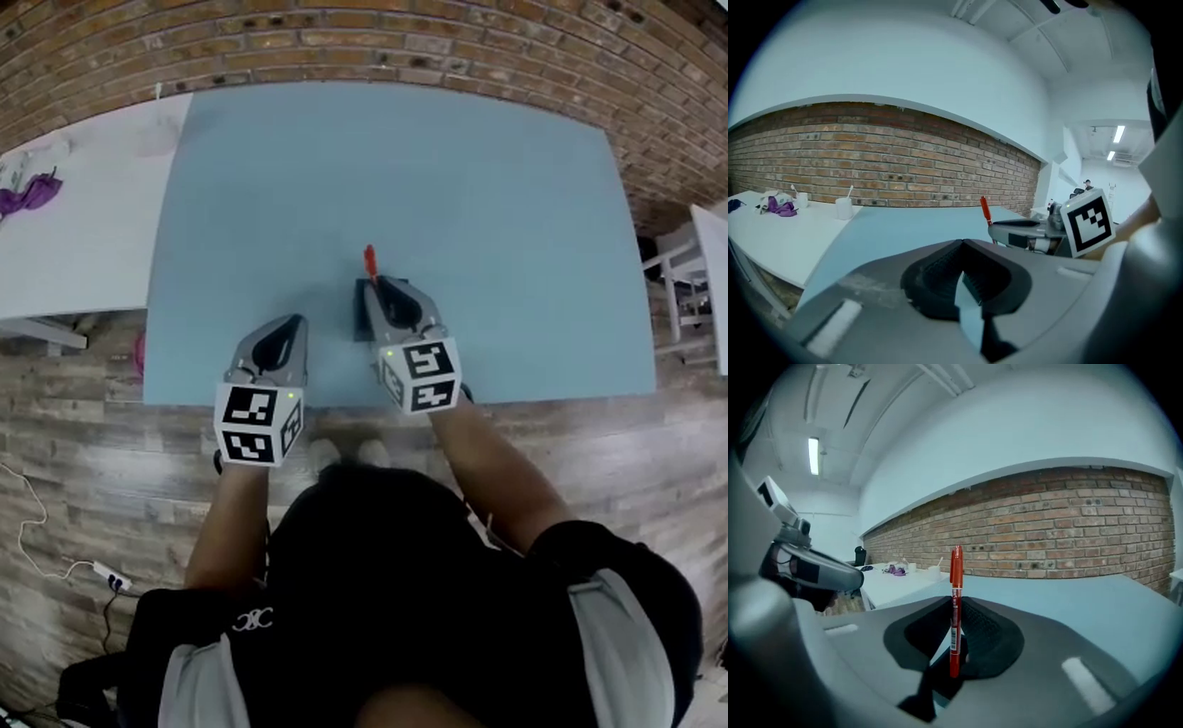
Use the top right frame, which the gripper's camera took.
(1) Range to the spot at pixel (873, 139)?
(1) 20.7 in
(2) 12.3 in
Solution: (1)
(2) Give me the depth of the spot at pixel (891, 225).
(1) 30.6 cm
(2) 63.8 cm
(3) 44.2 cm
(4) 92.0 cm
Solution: (3)
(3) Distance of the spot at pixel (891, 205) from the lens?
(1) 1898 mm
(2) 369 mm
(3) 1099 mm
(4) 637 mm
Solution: (4)
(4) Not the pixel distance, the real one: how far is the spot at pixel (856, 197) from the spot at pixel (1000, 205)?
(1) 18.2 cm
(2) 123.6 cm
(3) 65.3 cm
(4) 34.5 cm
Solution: (2)
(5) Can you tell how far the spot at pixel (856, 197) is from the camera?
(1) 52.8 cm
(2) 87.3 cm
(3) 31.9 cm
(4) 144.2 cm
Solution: (1)
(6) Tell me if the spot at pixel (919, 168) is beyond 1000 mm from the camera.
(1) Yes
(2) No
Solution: (2)
